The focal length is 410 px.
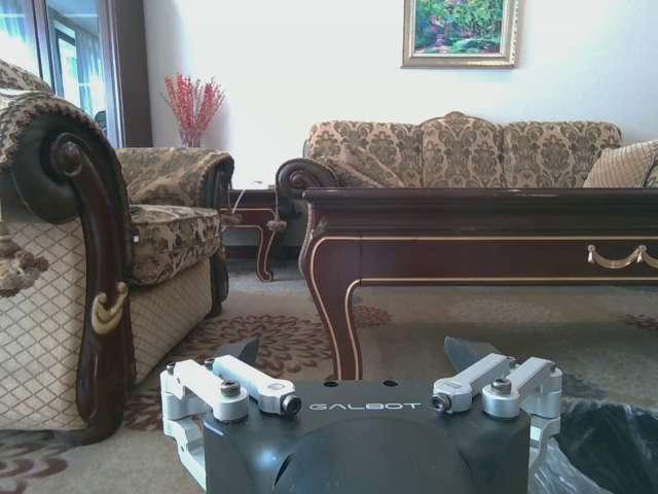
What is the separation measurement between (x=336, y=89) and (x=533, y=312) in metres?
2.001

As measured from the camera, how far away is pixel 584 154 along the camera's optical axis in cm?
256.0

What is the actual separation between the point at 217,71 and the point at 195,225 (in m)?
2.102

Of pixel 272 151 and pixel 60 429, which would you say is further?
pixel 272 151

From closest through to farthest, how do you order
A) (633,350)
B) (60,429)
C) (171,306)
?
(60,429) < (171,306) < (633,350)

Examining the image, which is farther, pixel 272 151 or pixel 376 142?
pixel 272 151

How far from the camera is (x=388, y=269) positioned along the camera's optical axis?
884 millimetres

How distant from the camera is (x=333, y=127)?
2.628 metres

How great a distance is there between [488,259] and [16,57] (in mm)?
3055

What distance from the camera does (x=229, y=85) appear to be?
2857 millimetres

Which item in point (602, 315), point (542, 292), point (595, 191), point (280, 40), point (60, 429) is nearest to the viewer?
point (60, 429)

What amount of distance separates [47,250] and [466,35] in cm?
292.8

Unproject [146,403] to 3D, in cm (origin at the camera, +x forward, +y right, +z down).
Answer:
(96.8, -44.3, 36.3)

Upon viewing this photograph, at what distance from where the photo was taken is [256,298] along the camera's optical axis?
1893mm

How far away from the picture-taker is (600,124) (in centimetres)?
260.7

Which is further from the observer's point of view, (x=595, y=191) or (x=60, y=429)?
(x=595, y=191)

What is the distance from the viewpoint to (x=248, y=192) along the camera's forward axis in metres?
2.132

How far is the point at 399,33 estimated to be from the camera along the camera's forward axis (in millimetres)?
2792

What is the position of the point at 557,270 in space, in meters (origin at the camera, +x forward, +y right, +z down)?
(0.885, 0.498, 0.038)

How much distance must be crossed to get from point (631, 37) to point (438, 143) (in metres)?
1.583

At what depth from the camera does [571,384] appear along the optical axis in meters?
1.053

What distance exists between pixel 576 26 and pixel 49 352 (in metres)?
3.468

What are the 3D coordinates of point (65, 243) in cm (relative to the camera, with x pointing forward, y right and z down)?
(74.4, -49.1, -1.8)
